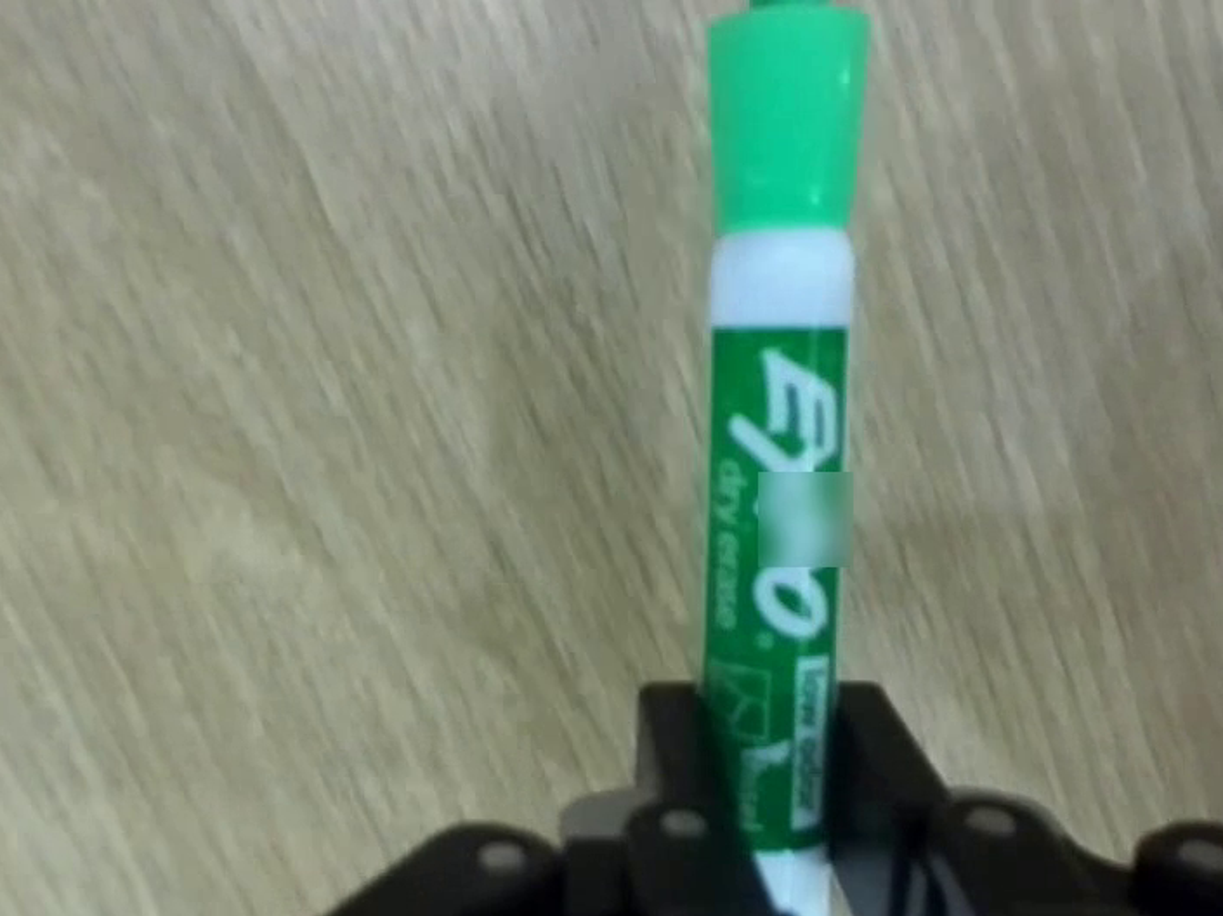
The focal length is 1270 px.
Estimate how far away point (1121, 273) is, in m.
0.17
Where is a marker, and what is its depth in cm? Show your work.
Position in the image: (783, 578)
Endpoints: (707, 478), (846, 479)
Size in the image = sqrt((846 - 707)^2 + (479 - 478)^2) = 139 px
Real size ≈ 1.6 cm
Distance from the camera = focal length * real size / size in the image = 1270 * 1.6 / 139 = 14.6 cm
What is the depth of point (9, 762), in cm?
18.9
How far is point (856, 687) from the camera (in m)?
0.16
